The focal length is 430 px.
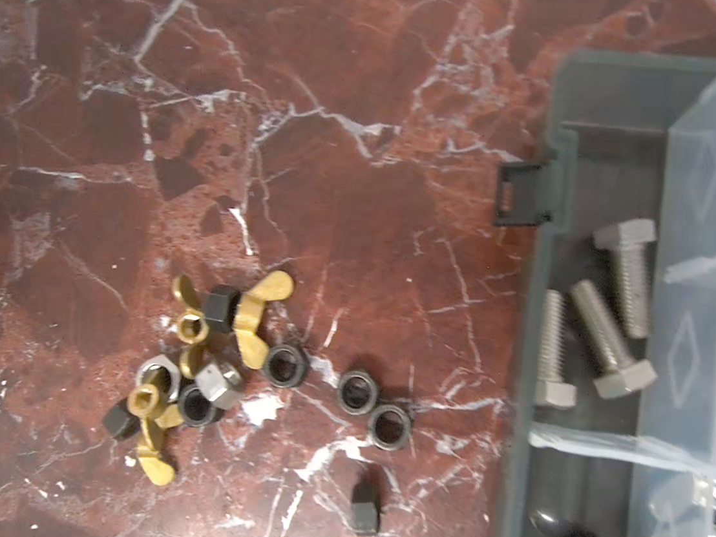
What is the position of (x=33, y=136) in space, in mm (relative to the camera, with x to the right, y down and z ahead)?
(-191, -71, 275)

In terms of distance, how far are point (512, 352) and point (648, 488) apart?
0.08 metres

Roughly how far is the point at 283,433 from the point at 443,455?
3.29 inches

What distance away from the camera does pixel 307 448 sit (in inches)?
8.74

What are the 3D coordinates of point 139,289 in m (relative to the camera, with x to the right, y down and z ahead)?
(-0.122, 0.012, 0.250)

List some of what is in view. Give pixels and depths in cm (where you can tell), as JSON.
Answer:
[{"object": "organizer box", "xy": [520, 391]}, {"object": "lone dark nut", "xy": [367, 510], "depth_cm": 19.3}]

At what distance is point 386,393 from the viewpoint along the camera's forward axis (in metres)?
0.22

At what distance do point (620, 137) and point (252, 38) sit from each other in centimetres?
20.4

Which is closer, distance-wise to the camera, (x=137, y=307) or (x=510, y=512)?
(x=510, y=512)

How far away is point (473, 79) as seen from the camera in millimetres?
238

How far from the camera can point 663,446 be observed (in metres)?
0.17

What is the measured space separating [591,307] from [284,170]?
0.17 metres

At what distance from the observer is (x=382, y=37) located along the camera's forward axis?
250 mm

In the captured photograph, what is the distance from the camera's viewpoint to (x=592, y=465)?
197 mm

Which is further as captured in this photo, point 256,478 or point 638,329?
point 256,478

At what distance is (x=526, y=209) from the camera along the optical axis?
191mm

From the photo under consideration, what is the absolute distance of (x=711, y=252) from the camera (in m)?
0.16

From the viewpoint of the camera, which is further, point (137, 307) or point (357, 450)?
point (137, 307)
